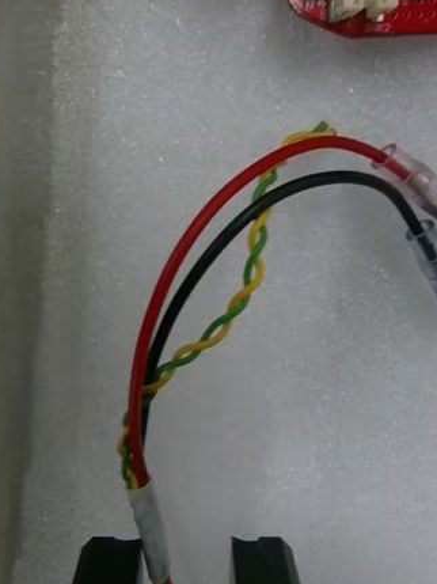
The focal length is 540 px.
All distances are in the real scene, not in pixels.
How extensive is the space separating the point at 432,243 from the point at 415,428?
4.0 centimetres

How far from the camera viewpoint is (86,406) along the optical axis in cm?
11.6

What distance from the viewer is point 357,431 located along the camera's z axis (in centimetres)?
11.3

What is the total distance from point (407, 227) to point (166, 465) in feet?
0.232

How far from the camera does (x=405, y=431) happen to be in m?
0.112

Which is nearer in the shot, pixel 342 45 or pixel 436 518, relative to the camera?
pixel 342 45

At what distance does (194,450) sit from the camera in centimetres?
11.7

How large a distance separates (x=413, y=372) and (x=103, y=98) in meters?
0.080

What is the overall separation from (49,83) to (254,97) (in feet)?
0.126

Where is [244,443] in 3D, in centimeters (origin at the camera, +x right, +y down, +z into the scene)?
(0.6, 3.3, 11.6)

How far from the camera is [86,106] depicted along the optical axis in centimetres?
10.0

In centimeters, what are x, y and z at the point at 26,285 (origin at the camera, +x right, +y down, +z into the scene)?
(-4.0, -0.1, 10.9)

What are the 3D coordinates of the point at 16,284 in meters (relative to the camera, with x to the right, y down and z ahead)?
(-0.042, -0.002, 0.109)

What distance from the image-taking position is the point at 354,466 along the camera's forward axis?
0.115 metres

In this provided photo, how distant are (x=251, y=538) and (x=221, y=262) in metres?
0.064

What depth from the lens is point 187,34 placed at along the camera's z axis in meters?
0.095

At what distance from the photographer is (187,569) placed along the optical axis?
4.93 inches

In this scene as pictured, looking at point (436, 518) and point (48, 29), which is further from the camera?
point (436, 518)

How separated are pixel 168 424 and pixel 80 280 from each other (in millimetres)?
36

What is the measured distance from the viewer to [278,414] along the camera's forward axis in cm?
11.3

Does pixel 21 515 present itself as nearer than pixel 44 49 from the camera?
No
